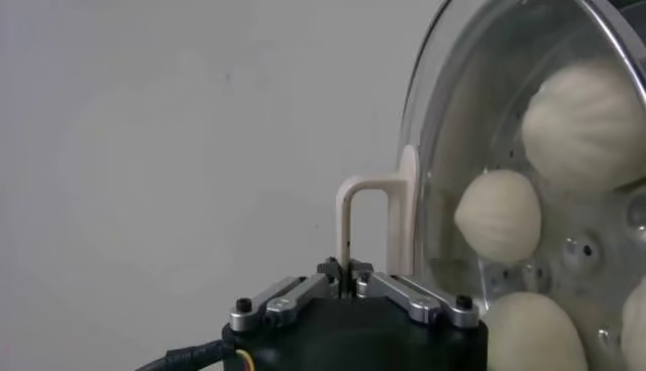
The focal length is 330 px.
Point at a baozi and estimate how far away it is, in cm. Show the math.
Position in the image: (499, 214)
Opposite edges: (477, 178), (526, 256)
Span in pixels = sqrt((526 - 477)^2 + (256 - 178)^2) = 92 px
True span: about 7.2 cm
Distance from the camera = focal length * true span / span in pixels = 330 * 7.2 / 92 = 25.8 cm
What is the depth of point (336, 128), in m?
0.508
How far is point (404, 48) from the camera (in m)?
0.487
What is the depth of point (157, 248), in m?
0.548
